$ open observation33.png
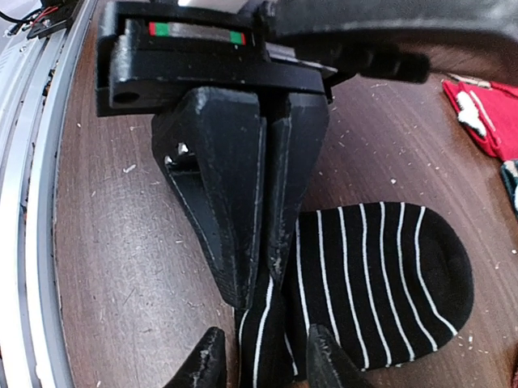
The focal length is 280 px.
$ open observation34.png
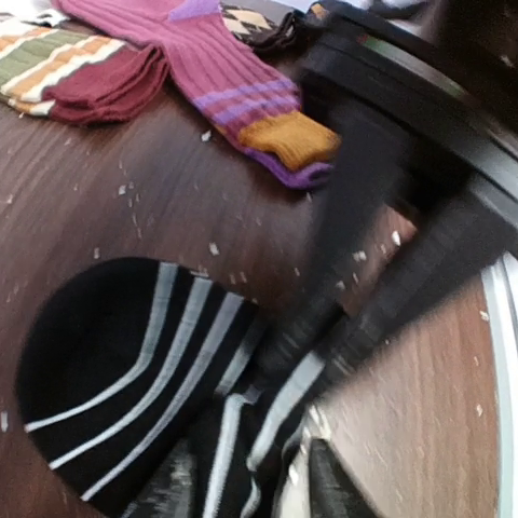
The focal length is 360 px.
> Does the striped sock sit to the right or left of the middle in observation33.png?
Right.
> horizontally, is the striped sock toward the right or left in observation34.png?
Left.
